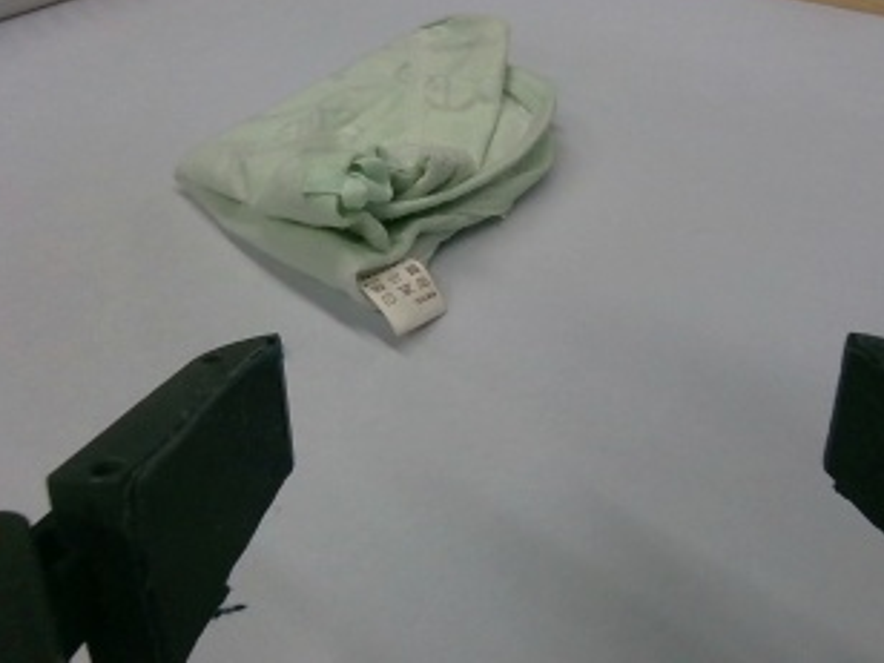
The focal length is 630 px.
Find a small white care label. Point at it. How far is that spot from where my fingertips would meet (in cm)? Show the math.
Where the fingertips would meet: pixel (553, 354), depth ≈ 11.2 cm
Small white care label: pixel (400, 288), depth ≈ 18.0 cm
Ahead = object depth - fingertip depth = 18.0 - 11.2 = 6.8 cm
Right of the fingertips ≈ -3.9 cm
Down from the fingertips ≈ -1.5 cm
Distance = √(ahead² + right² + down²) = √(6.8² + (-3.9)² + (-1.5)²) = 8.0 cm
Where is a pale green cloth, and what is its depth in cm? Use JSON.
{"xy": [400, 153], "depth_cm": 19.8}
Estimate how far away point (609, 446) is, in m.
0.150
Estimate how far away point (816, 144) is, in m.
0.238
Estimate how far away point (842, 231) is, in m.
0.202
